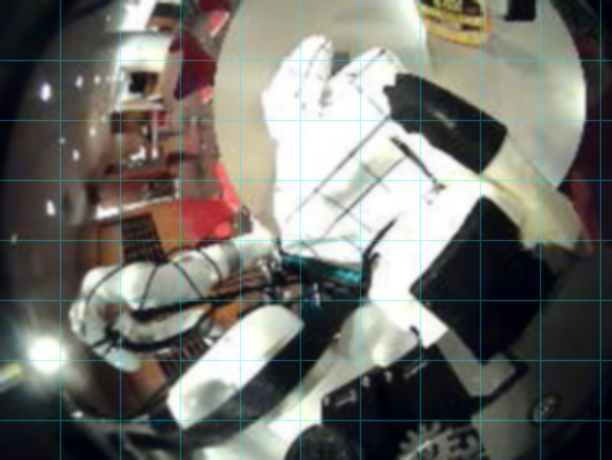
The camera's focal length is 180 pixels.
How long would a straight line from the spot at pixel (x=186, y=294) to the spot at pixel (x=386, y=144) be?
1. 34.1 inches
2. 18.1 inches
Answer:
2. 18.1 inches
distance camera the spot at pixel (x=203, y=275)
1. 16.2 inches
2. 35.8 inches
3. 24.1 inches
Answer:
1. 16.2 inches
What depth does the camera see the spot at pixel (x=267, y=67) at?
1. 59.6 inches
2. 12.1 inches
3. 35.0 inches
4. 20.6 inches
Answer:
2. 12.1 inches
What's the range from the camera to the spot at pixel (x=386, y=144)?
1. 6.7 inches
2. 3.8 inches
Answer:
1. 6.7 inches
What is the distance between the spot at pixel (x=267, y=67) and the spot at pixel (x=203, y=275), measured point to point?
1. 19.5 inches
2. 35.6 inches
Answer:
1. 19.5 inches
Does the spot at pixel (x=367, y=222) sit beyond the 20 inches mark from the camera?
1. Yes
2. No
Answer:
2. No
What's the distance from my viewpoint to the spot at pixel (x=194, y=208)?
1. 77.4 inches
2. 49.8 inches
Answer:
2. 49.8 inches
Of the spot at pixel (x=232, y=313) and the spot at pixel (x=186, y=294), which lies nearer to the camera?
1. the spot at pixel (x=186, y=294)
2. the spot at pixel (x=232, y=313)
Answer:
1. the spot at pixel (x=186, y=294)
